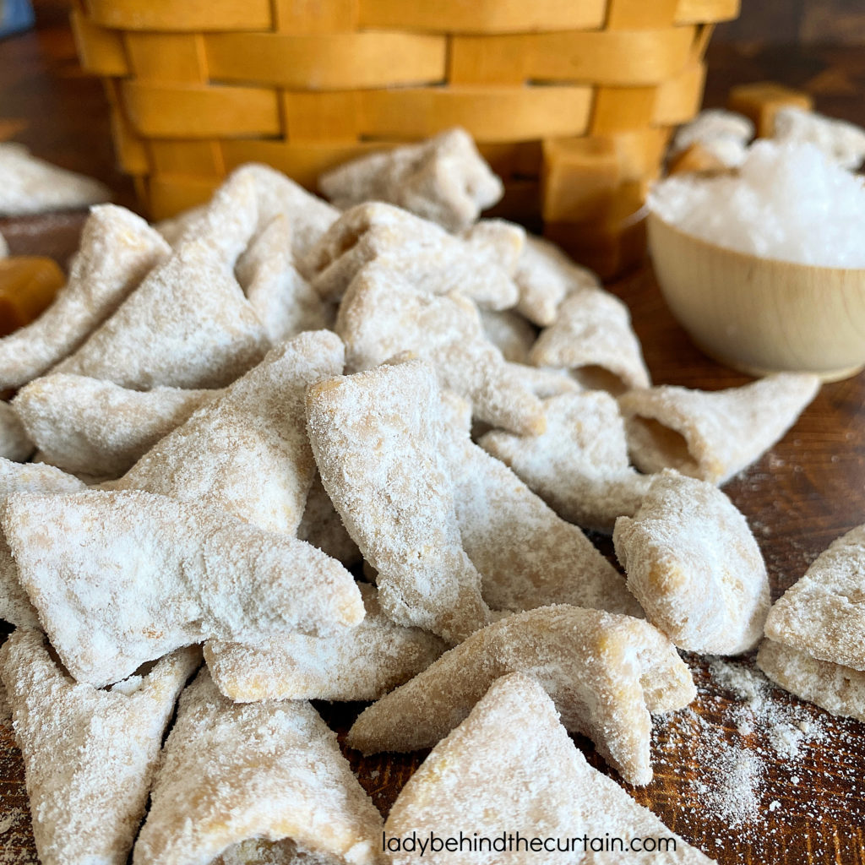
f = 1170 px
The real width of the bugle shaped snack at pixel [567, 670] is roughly two centimetres.
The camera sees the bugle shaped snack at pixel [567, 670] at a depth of twelve centimetres.
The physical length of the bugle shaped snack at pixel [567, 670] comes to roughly three centimetres.
